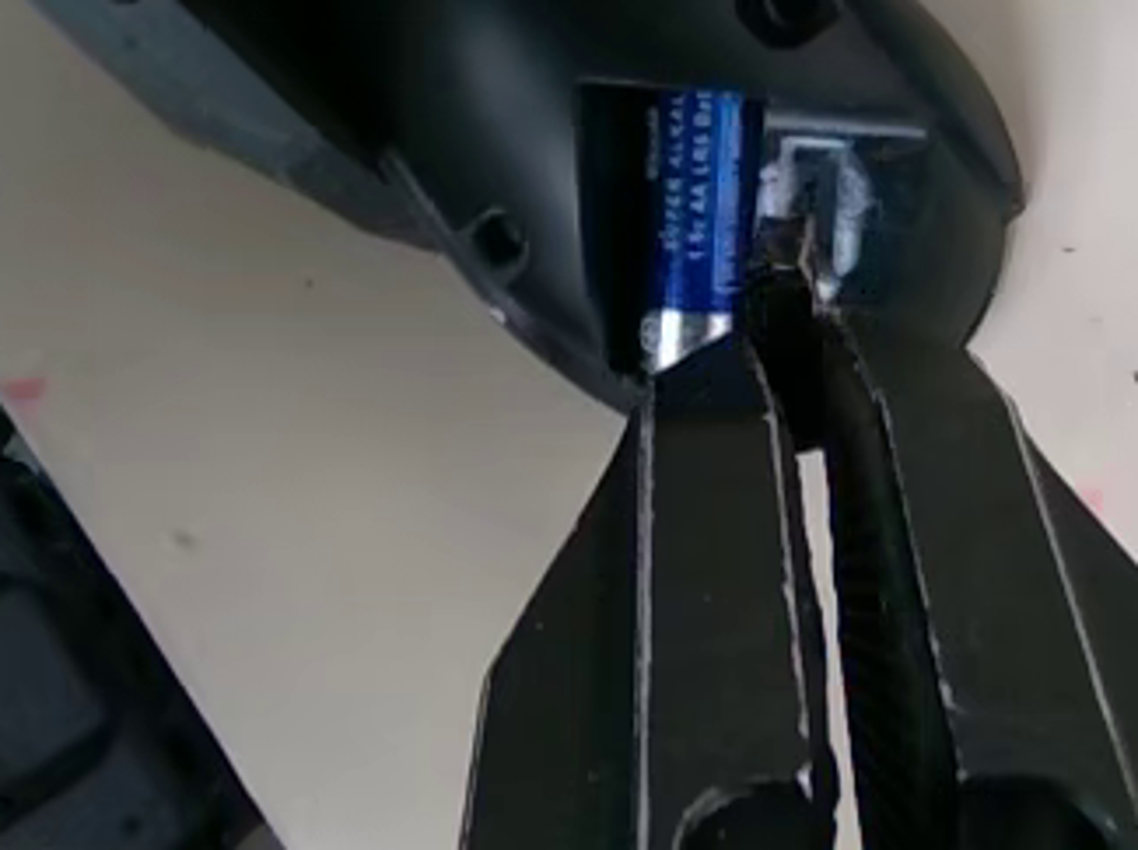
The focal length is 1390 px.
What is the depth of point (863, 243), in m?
0.16
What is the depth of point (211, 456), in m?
0.21
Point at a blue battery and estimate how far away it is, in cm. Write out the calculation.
Position in the image: (705, 138)
Edges: (656, 231), (747, 235)
Size in the image = √((747 - 656)² + (235 - 231)²) = 91 px
Physical size ≈ 1.0 cm
Distance from the camera = focal length · physical size / size in the image = 1390 · 1.0 / 91 = 15.3 cm
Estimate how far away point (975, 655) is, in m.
0.06
